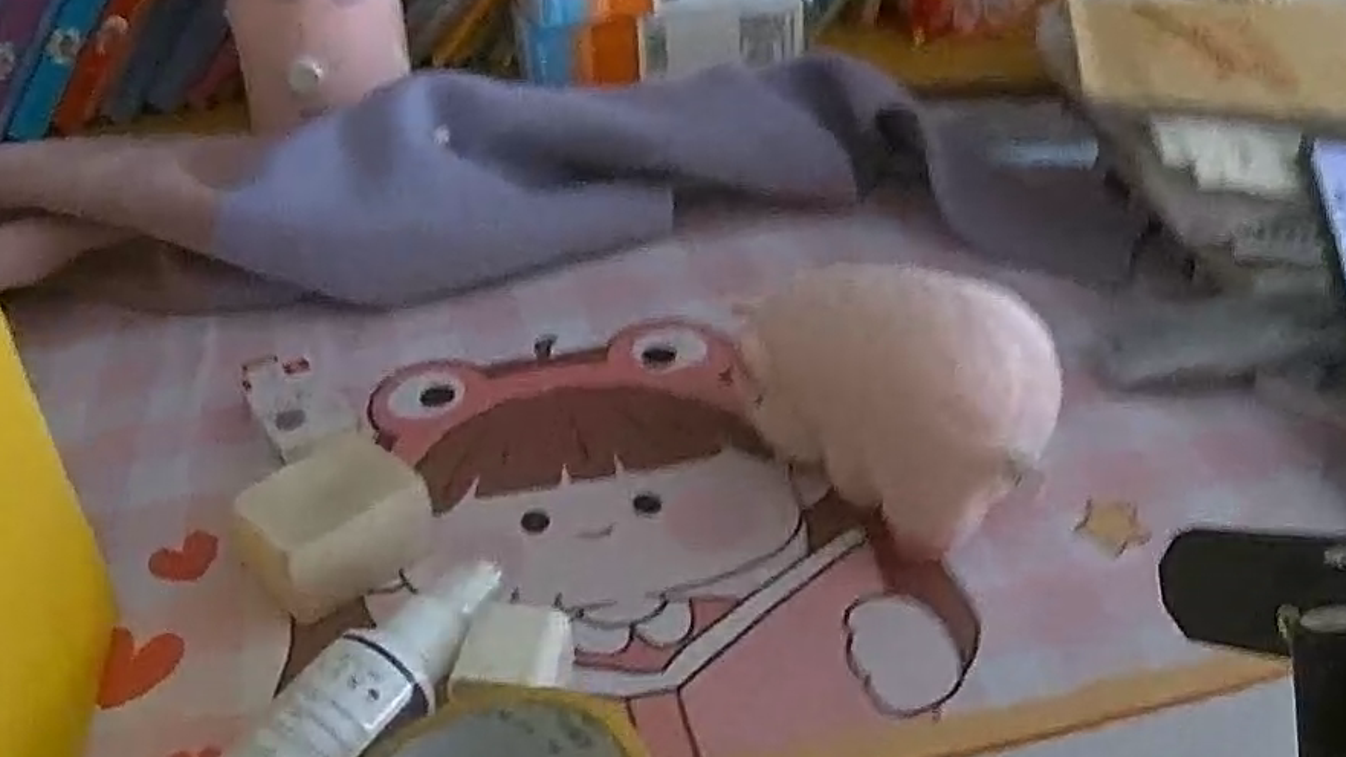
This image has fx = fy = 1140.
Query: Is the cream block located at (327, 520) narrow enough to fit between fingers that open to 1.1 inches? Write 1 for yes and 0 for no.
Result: 0
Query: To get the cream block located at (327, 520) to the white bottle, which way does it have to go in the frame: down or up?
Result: down
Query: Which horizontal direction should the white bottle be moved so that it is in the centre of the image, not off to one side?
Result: right
